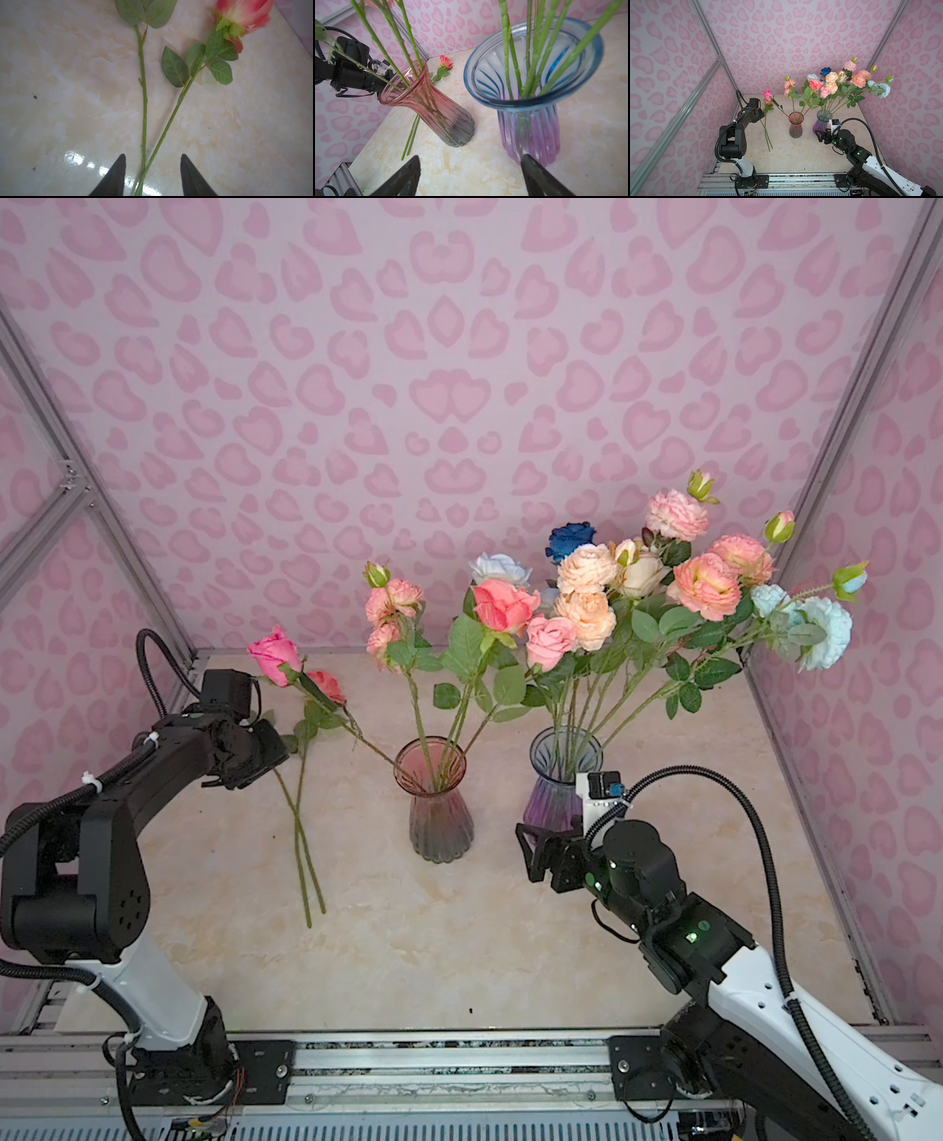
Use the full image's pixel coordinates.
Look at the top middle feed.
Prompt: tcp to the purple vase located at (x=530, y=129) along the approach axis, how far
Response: ~3.7 cm

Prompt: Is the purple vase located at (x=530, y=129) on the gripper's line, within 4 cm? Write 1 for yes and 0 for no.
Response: 0

